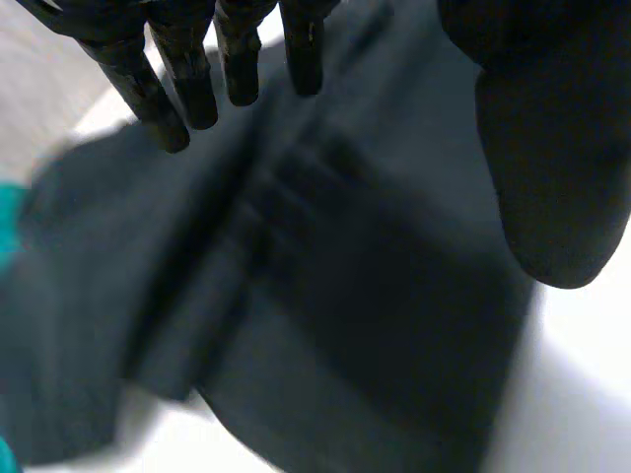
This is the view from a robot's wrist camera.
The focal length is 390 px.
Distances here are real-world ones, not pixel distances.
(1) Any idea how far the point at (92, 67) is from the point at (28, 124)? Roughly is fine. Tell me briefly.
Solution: Looks like 140 mm.
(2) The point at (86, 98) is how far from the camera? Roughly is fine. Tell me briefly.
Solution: It's about 659 mm away.
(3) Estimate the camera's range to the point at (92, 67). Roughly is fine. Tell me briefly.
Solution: About 648 mm.
